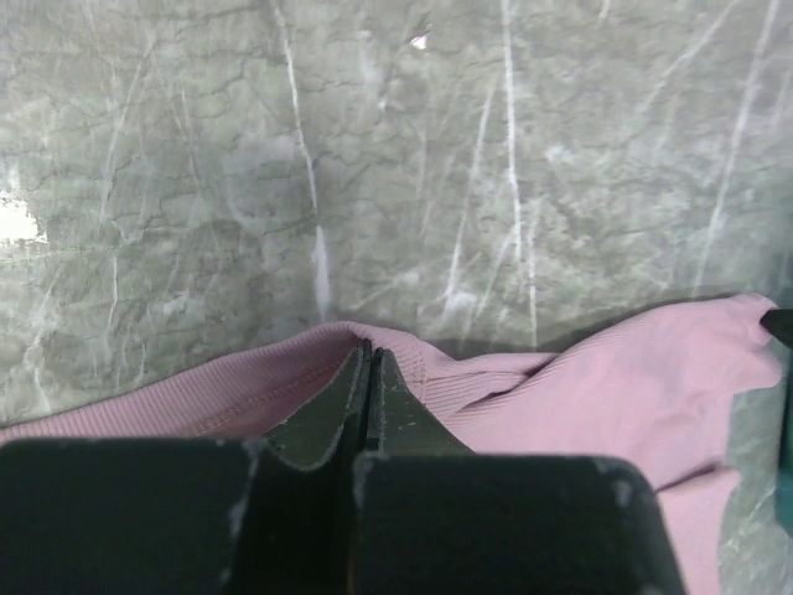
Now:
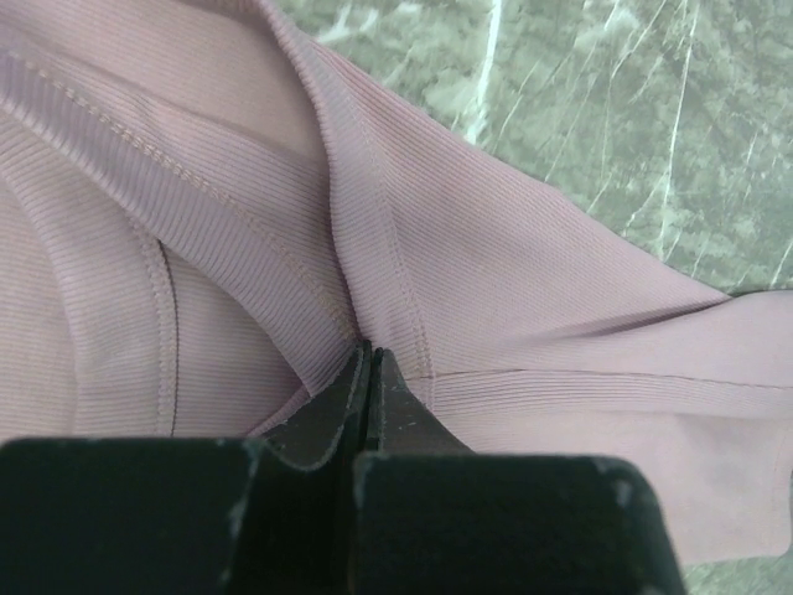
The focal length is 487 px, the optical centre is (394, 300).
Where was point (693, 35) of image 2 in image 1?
[533, 275]
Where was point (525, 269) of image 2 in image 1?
hidden
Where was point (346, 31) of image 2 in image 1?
hidden
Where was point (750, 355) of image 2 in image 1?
hidden
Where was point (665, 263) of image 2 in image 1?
hidden
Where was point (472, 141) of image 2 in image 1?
hidden
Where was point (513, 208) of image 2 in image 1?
hidden
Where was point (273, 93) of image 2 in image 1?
hidden
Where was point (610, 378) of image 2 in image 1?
hidden
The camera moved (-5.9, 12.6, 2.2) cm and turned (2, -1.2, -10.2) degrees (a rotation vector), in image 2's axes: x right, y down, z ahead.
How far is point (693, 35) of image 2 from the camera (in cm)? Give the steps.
Match in image 1: (533, 275)
Lens distortion: small
With the camera's turn undone = (533, 275) rotated by (-2, 1.2, 10.2) degrees = (545, 318)
Parallax in y = 318 - 35 = 283 px
Pixels from centre = 318 - 300 = 18 px
Depth = (focal length * move down - pixels from centre * move ahead) / parallax = (487 * 12.6 - 18 * 2.2) / 283 = (6136.2 - 39.6) / 283 = 6096.6 / 283 = 21.5 cm
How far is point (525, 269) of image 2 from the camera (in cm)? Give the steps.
Match in image 1: hidden, so can't triangulate
Depth: about 18.7 cm
